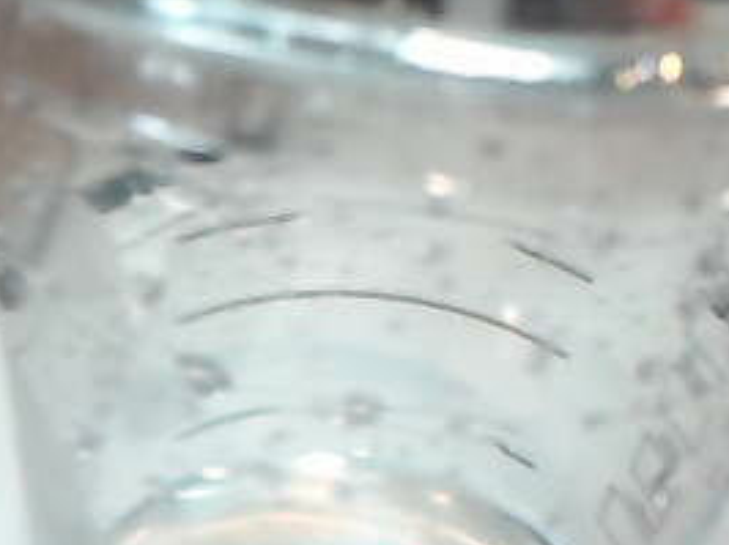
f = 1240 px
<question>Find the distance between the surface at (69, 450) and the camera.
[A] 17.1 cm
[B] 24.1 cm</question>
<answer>B</answer>
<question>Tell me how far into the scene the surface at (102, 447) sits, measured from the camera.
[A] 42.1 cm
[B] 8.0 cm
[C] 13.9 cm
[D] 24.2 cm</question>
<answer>D</answer>
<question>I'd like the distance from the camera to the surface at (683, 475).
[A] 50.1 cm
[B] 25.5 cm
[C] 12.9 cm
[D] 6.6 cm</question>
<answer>B</answer>
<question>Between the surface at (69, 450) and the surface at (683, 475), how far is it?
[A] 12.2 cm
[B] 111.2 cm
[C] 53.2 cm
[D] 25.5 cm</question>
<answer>A</answer>
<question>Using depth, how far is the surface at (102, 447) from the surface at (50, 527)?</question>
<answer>2.1 cm.</answer>
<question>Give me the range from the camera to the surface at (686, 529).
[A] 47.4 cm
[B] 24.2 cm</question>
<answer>B</answer>
